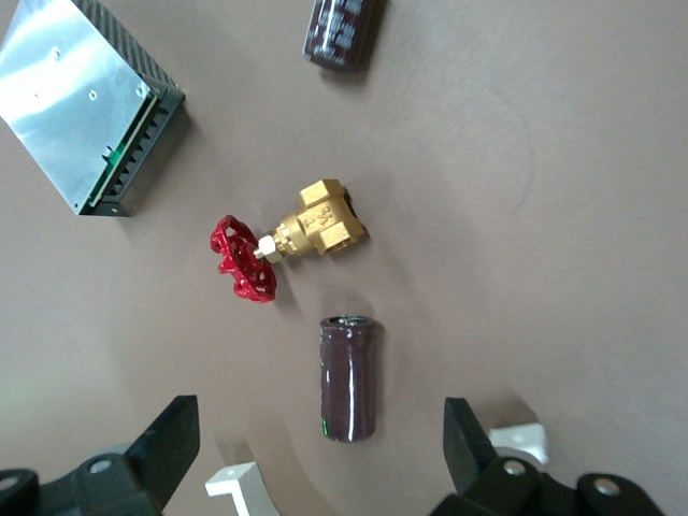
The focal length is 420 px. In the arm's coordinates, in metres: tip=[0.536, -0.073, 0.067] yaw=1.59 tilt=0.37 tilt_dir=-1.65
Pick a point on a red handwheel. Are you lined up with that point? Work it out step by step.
Red handwheel: pixel (253, 281)
Going straight down, the gripper lands at: (368, 375)
Offset right in the picture ≈ -0.056 m
Offset up in the picture ≈ 0.051 m
Picture right, in the arm's axes = (cos(yaw), sin(yaw)) = (cos(1.59), sin(1.59)) = (-0.019, 1.000)
Picture up, in the arm's axes = (-sin(yaw), cos(yaw)) = (-1.000, -0.019)
Move = offset right × picture right + offset up × picture up = -0.056 × (-0.019, 1.000) + 0.051 × (-1.000, -0.019) = (-0.050, -0.057) m
Target = tip + move = (0.536, -0.073) + (-0.050, -0.057) = (0.486, -0.130) m
Length of the move = √((-0.050)² + (-0.057)²) = 0.076 m
Lined up (within 0.02 m)? 0.076 ≥ 0.02, so no
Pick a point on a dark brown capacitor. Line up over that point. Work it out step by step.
Dark brown capacitor: pixel (348, 380)
Going straight down, the gripper lands at: (368, 375)
Offset right in the picture ≈ -0.009 m
Offset up in the picture ≈ -0.001 m
Picture right, in the arm's axes = (cos(yaw), sin(yaw)) = (cos(1.59), sin(1.59)) = (-0.019, 1.000)
Picture up, in the arm's axes = (-sin(yaw), cos(yaw)) = (-1.000, -0.019)
Move = offset right × picture right + offset up × picture up = -0.009 × (-0.019, 1.000) + (-0.001) × (-1.000, -0.019) = (0.001, -0.009) m
Target = tip + move = (0.536, -0.073) + (0.001, -0.009) = (0.537, -0.082) m
Length of the move = √(0.001² + (-0.009)²) = 0.009 m
Lined up before the move (within 0.02 m)? 0.009 < 0.02, so yes
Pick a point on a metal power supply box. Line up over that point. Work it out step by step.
Metal power supply box: pixel (86, 109)
Going straight down, the gripper lands at: (368, 375)
Offset right in the picture ≈ -0.172 m
Offset up in the picture ≈ 0.154 m
Picture right, in the arm's axes = (cos(yaw), sin(yaw)) = (cos(1.59), sin(1.59)) = (-0.019, 1.000)
Picture up, in the arm's axes = (-sin(yaw), cos(yaw)) = (-1.000, -0.019)
Move = offset right × picture right + offset up × picture up = -0.172 × (-0.019, 1.000) + 0.154 × (-1.000, -0.019) = (-0.151, -0.175) m
Target = tip + move = (0.536, -0.073) + (-0.151, -0.175) = (0.385, -0.248) m
Length of the move = √((-0.151)² + (-0.175)²) = 0.231 m
Lined up before the move (within 0.02 m)? 0.231 ≥ 0.02, so no
